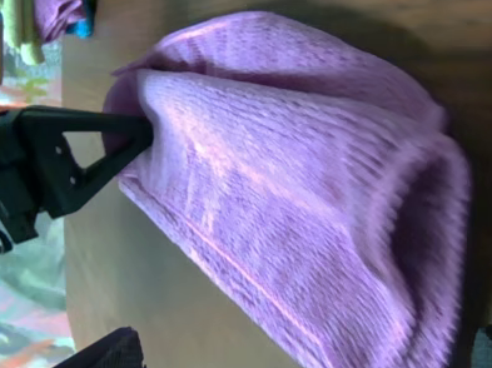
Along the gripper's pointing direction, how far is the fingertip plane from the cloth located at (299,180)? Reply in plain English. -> Depth-wise, along the approach, the cloth located at (299,180) lies in front of the fingers by 5 centimeters.
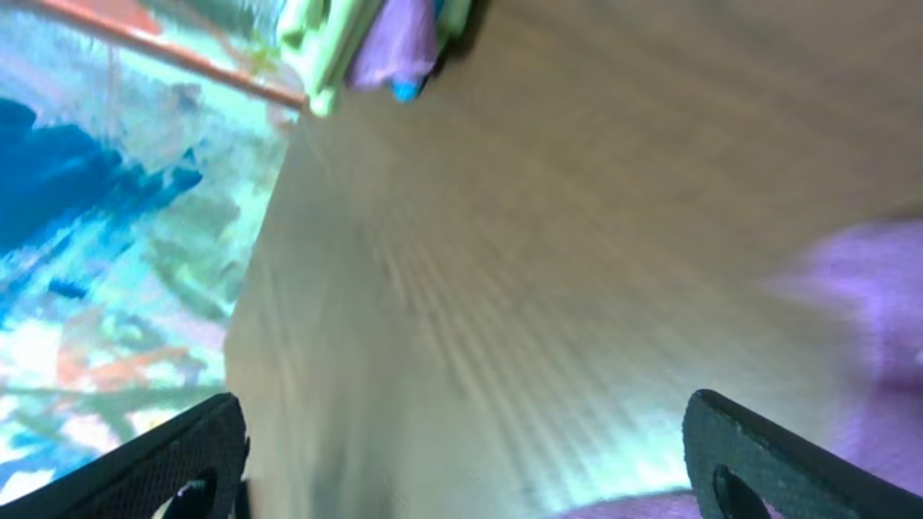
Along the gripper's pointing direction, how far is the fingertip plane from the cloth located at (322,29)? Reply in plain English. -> Depth-wise, along the approach, the cloth located at (322,29) lies in front of the fingers by 32 centimeters.
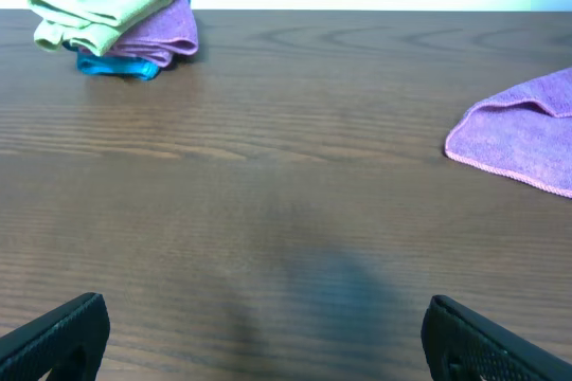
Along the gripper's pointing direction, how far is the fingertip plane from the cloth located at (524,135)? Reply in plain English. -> Depth-wise, along the approach, the cloth located at (524,135) lies in front of the fingers by 25 centimeters.
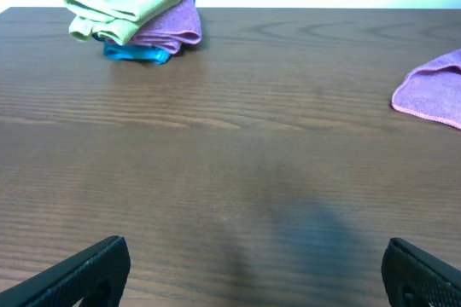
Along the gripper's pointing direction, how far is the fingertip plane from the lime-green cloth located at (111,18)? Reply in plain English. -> Depth-wise, along the approach, the lime-green cloth located at (111,18) lies in front of the fingers by 30 centimeters.
